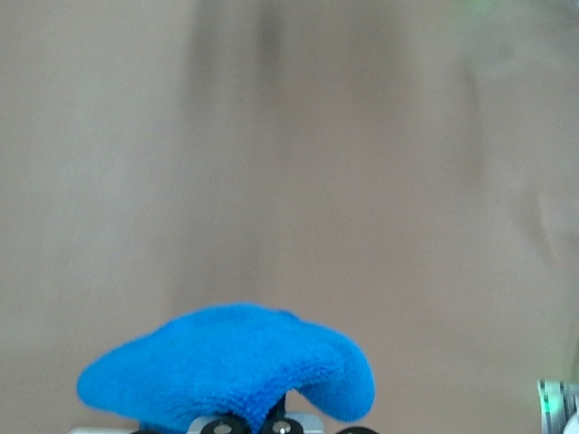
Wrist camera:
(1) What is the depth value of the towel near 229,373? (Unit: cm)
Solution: 13.1
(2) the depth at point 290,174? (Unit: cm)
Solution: 55.6
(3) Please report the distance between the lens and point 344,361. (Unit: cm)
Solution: 14.0
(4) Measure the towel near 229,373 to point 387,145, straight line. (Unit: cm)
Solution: 54.8
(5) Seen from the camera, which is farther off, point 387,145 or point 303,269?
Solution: point 387,145
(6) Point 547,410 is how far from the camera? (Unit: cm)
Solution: 58.7
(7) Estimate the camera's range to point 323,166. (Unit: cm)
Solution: 57.9
